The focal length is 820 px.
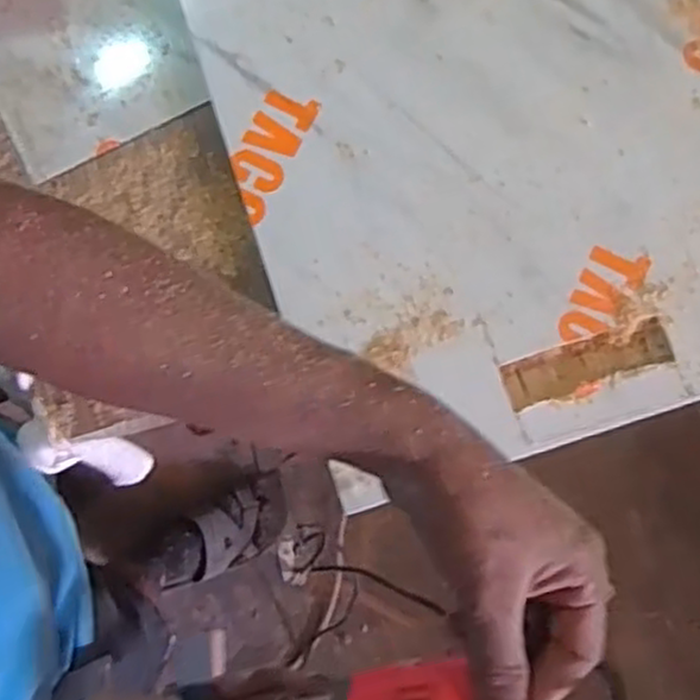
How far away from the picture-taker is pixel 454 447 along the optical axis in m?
0.363

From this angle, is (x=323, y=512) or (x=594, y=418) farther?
(x=323, y=512)

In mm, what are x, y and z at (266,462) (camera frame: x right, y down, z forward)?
(-146, 190, 1427)

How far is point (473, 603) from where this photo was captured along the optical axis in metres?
0.360

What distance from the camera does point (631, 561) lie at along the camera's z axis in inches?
56.17

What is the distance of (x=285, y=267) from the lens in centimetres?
61.3

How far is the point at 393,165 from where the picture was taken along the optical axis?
62.7cm

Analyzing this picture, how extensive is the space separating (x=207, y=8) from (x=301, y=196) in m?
0.173

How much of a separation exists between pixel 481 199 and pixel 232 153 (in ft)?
0.635

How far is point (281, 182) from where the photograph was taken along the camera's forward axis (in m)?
0.621

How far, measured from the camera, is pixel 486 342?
61.0 centimetres

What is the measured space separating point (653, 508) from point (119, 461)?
3.282 feet

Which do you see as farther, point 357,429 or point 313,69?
point 313,69

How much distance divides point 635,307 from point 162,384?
394 millimetres

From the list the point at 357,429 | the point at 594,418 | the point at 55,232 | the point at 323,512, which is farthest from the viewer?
the point at 323,512

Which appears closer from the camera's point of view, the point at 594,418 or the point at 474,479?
the point at 474,479

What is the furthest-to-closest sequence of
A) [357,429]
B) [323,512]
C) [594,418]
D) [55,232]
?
[323,512] > [594,418] > [357,429] > [55,232]

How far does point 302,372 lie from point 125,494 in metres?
1.122

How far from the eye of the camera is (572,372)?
622mm

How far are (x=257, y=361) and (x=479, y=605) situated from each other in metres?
0.138

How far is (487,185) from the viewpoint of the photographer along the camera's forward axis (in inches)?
24.63

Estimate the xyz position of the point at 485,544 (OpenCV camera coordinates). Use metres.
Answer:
(0.055, 0.080, 0.357)

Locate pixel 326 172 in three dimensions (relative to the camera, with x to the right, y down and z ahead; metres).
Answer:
(-0.019, -0.137, 0.624)
